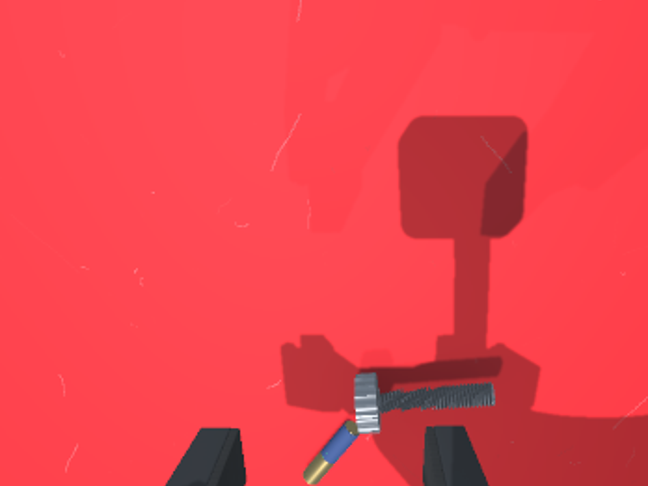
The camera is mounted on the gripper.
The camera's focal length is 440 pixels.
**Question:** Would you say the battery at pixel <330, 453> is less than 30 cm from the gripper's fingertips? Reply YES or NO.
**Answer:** YES.

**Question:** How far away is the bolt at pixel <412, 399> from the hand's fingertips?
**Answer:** 8.7 cm.

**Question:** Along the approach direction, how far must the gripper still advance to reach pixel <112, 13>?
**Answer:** 9.2 cm.

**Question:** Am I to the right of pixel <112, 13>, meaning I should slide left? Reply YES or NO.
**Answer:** YES.

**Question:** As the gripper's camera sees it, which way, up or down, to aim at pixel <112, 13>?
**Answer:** Up.

